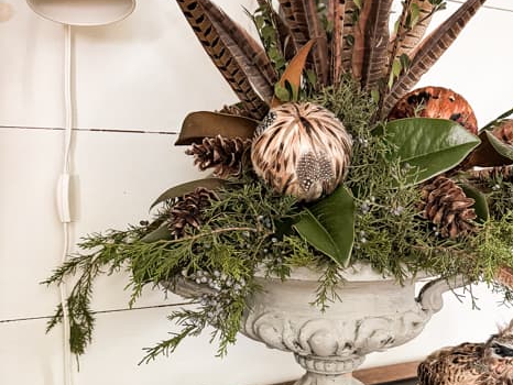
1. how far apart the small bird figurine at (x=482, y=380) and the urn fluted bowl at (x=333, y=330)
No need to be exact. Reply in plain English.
The Euclidean distance from the small bird figurine at (x=482, y=380) to the urn fluted bowl at (x=333, y=330) measures 7 inches.
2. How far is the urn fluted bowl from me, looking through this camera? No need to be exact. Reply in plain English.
Seen from the camera, the urn fluted bowl lies at a depth of 38 inches.
